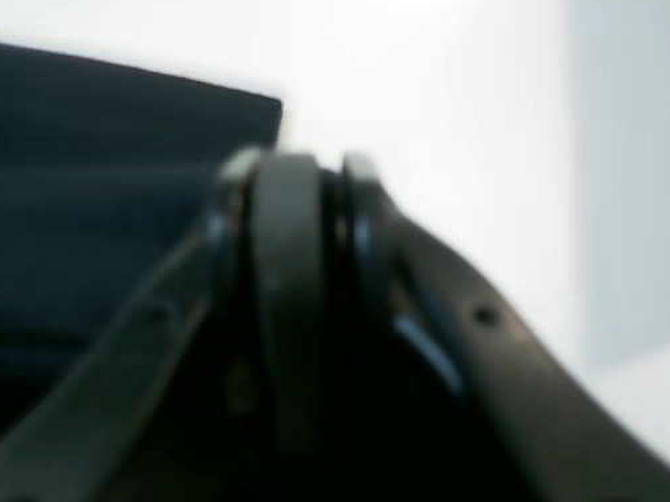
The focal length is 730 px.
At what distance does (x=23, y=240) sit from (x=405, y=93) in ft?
0.441

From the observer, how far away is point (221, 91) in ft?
0.775

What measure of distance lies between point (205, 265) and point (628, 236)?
0.616 ft

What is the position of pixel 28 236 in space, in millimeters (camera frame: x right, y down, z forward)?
(-81, -4, 192)

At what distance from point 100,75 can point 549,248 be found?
5.90 inches

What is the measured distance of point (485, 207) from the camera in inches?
9.41

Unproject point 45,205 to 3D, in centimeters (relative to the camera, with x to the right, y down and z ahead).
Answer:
(-7.8, -1.2, 19.7)

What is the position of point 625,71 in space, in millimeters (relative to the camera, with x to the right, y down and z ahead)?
(108, -67, 274)

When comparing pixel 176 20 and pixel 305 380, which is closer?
pixel 305 380

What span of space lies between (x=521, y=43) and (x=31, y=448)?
0.248 metres

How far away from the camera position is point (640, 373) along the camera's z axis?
22.2 centimetres

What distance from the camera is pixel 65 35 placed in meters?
0.245

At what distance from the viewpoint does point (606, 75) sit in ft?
0.893

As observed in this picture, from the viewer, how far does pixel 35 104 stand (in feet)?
0.693

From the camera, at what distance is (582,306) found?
22.8 centimetres

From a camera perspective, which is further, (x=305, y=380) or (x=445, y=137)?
(x=445, y=137)

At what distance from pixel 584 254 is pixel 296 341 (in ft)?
0.535

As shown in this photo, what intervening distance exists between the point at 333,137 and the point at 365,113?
0.015 m

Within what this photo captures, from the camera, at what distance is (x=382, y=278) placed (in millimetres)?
91

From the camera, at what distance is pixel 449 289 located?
0.282 ft
